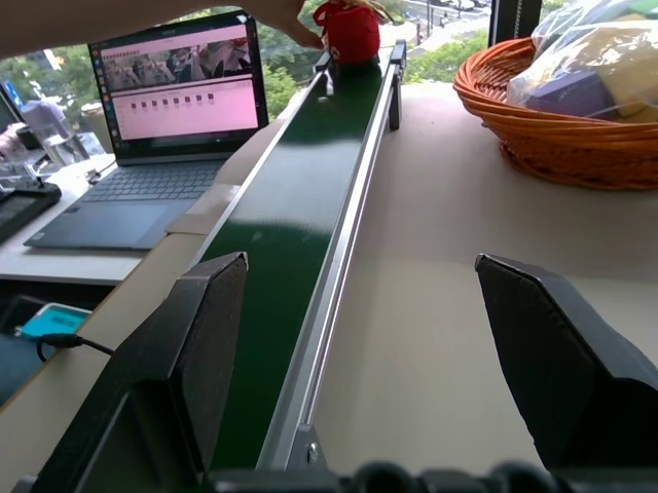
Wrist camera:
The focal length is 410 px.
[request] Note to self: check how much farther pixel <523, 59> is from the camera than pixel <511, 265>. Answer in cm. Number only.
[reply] 35.6
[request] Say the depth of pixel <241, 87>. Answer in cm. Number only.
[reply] 59.9
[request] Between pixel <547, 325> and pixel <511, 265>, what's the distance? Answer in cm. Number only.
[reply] 2.0
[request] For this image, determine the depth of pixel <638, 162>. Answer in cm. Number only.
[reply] 30.3
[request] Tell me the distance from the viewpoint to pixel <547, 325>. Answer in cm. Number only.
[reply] 7.4
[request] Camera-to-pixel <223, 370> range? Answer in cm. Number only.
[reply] 8.2
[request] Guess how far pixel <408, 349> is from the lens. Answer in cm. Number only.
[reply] 23.3
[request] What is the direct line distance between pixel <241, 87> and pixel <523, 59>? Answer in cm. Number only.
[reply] 38.0
